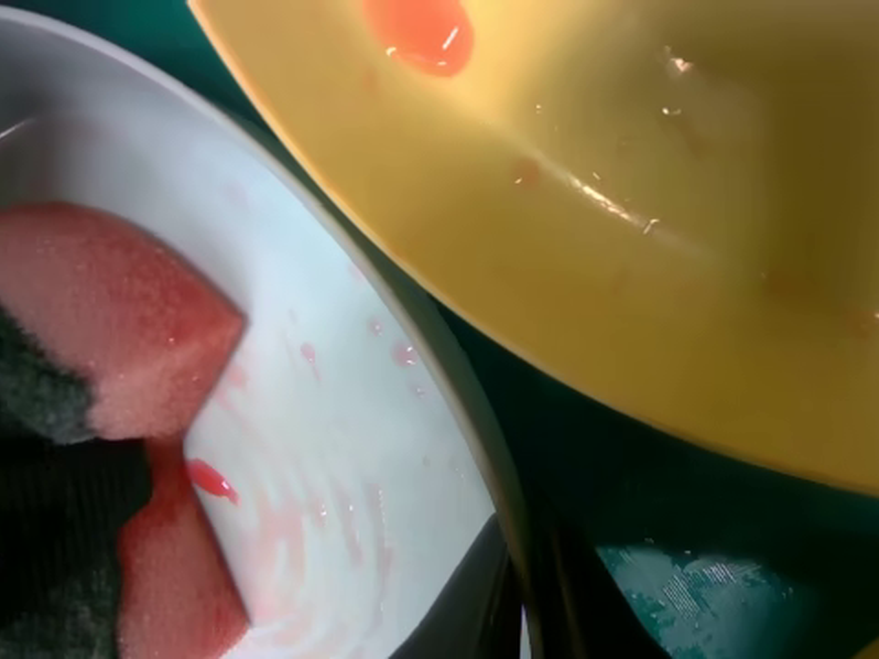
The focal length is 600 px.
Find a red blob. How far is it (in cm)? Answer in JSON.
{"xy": [434, 43], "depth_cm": 7.7}
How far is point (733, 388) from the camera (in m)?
0.072
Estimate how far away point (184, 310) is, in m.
0.113
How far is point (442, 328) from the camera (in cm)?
10.0
